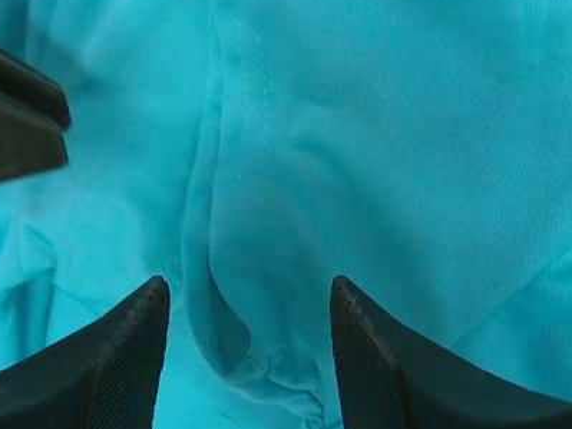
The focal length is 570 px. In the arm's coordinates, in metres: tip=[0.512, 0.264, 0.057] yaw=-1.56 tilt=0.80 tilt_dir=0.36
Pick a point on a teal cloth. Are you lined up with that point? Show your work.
Teal cloth: pixel (422, 83)
Spot straight below the gripper: (278, 266)
Offset right in the picture: about 0.041 m
Offset up in the picture: about 0.054 m
Picture right, in the arm's axes = (cos(yaw), sin(yaw)) = (cos(-1.56), sin(-1.56)) = (0.011, -1.000)
Picture up, in the arm's axes = (-sin(yaw), cos(yaw)) = (1.000, 0.011)
Move = offset right * picture right + offset up * picture up = 0.041 * (0.011, -1.000) + 0.054 * (1.000, 0.011) = (0.054, -0.040) m
Target = tip + move = (0.512, 0.264) + (0.054, -0.040) = (0.566, 0.224) m
Length of the move = sqrt(0.054^2 + (-0.040)^2) = 0.067 m
Lined up (within 0.02 m)? 0.067 >= 0.02, so no
